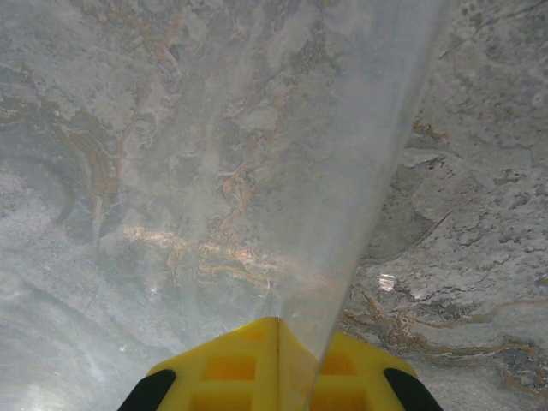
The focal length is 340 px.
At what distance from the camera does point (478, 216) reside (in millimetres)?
94

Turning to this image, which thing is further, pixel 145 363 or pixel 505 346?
pixel 145 363

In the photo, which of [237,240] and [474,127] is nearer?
[474,127]

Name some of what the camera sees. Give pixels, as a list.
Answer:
- clear sheet (342,154)

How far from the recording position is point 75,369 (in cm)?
16.3

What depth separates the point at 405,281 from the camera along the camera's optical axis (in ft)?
0.353

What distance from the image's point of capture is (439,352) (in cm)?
11.6

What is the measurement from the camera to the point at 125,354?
0.495 feet

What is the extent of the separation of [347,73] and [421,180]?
1.42 inches

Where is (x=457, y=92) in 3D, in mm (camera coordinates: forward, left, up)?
(83, -46, 28)

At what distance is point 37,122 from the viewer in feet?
0.363

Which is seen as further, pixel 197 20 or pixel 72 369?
pixel 72 369

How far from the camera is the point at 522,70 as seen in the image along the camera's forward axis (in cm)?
7.8

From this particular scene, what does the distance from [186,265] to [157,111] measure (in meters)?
0.055

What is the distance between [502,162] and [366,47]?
1.84 inches

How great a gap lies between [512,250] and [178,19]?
114 mm

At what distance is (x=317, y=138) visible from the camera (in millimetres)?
94

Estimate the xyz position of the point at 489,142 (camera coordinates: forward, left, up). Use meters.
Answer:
(0.086, -0.056, 0.016)
